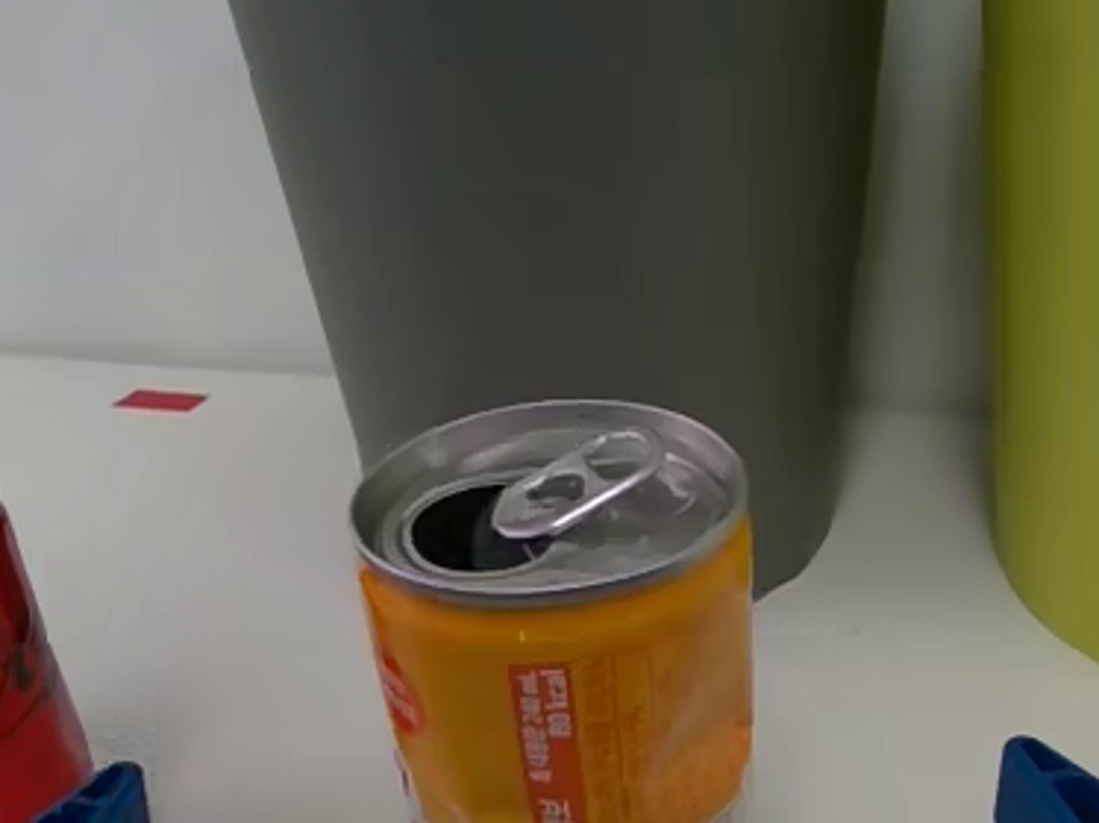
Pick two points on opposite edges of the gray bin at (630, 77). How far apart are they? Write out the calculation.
True size ≈ 16.5 cm
Opposite edges: (259, 100), (864, 166)
Size in pixels = √((864 − 259)² + (166 − 100)²) = 609 px
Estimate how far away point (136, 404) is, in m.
0.550
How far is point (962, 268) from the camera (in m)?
0.437
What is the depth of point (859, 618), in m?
0.343
